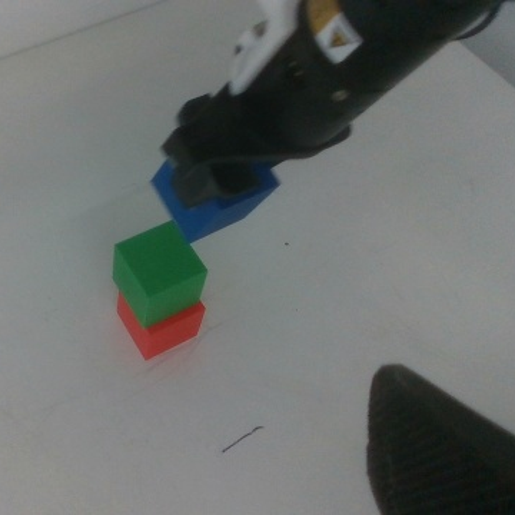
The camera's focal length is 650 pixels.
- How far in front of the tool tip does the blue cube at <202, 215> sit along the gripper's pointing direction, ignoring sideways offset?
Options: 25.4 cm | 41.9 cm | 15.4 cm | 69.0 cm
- 25.4 cm
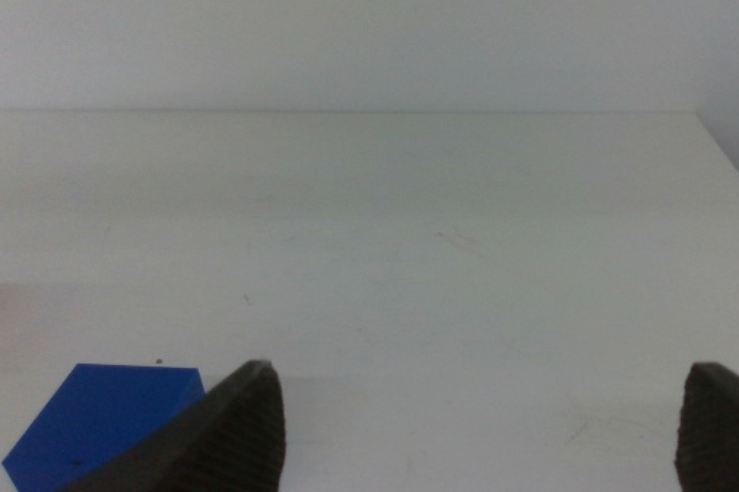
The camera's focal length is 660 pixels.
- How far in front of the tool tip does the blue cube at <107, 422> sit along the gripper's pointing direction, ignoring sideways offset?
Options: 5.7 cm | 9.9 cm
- 9.9 cm
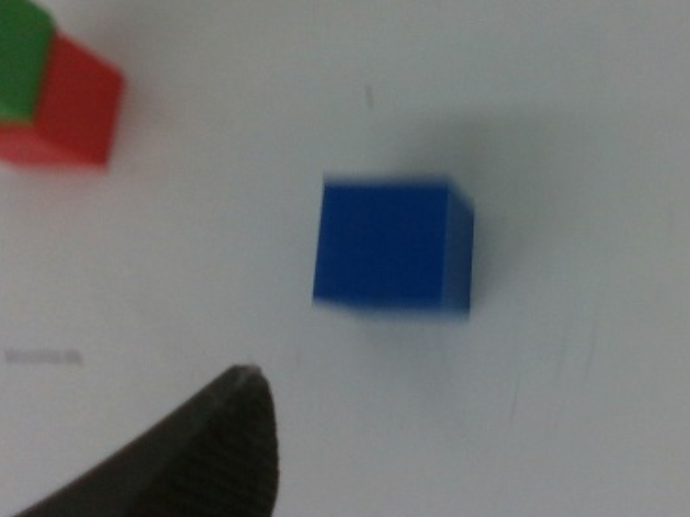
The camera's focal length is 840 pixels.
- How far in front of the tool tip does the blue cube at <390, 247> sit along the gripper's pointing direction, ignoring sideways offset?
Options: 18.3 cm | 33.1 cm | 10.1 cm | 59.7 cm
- 18.3 cm
